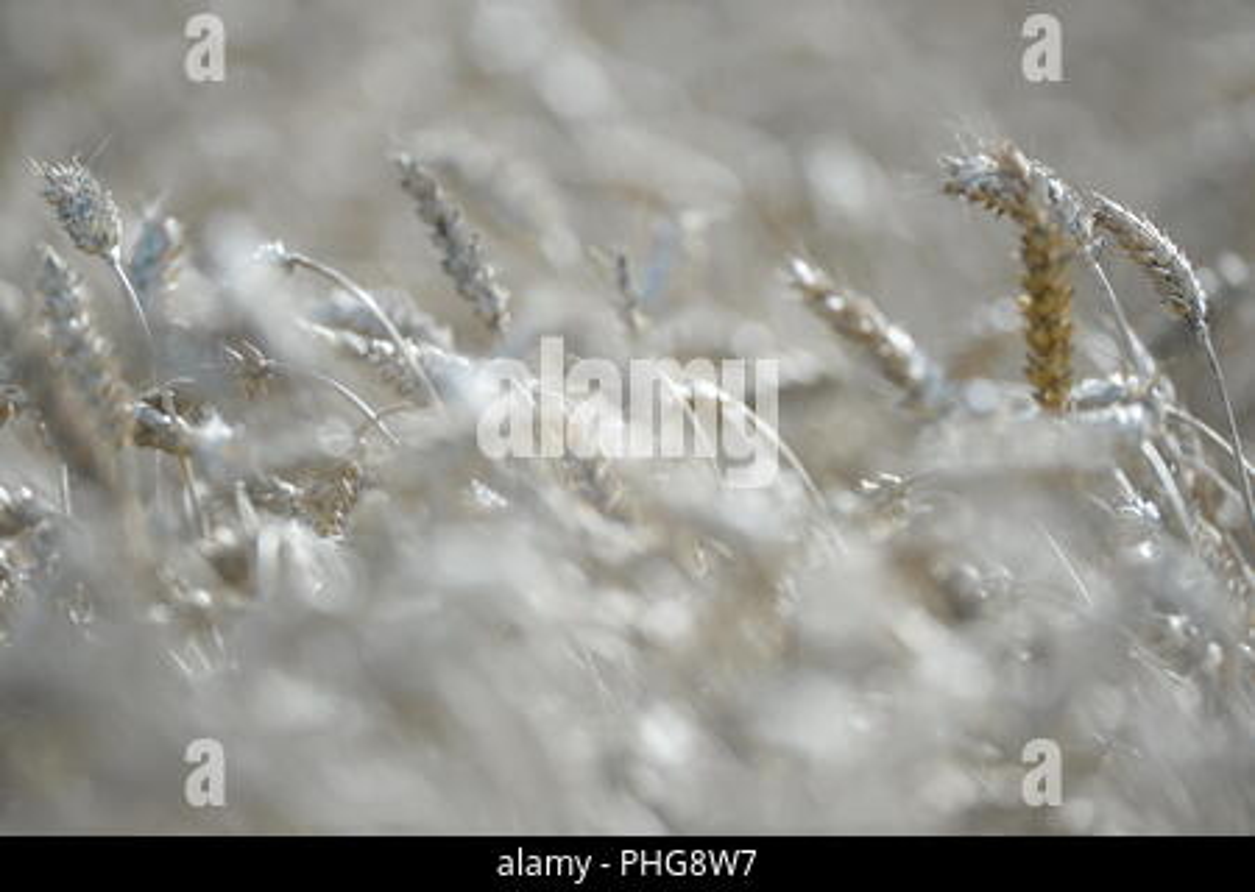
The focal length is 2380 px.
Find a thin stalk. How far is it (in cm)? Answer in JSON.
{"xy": [372, 310], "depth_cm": 70.7}
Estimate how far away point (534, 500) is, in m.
0.609
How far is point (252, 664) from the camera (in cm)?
55.5
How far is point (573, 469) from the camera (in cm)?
62.9
